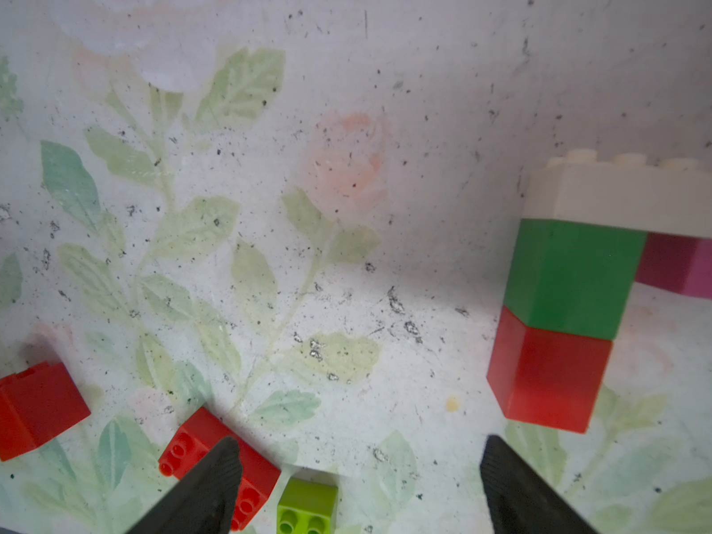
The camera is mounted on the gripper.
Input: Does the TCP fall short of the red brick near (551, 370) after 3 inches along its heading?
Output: No
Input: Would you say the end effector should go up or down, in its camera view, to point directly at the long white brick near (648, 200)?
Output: Up
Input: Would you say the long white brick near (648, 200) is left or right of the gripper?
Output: Right
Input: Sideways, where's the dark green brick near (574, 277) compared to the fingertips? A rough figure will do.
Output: 3 inches right
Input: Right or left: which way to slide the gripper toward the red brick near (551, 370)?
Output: Right
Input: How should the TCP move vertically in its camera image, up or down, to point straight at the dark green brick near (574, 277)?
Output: Up
